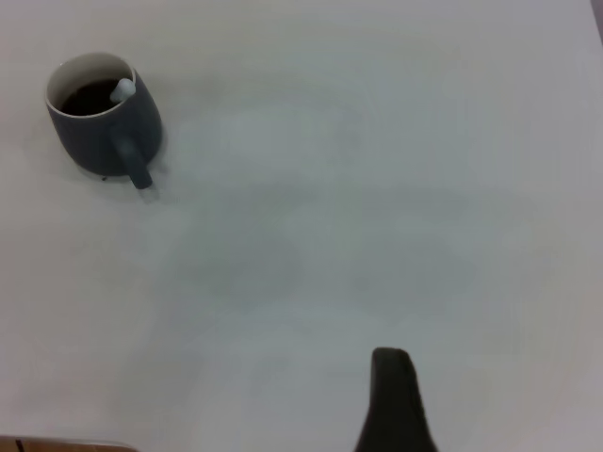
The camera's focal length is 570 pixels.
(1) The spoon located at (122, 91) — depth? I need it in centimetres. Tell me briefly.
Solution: About 50.8 centimeters.
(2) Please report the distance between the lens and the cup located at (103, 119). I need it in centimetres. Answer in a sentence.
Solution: It's roughly 49.6 centimeters from the lens.
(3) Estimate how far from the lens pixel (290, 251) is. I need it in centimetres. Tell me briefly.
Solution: 51.9 centimeters, roughly.
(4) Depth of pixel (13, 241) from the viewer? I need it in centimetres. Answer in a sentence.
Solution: Pixel (13, 241) sits about 52.3 centimeters away.
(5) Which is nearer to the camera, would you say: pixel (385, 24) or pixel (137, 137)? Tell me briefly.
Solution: Pixel (137, 137), I think.
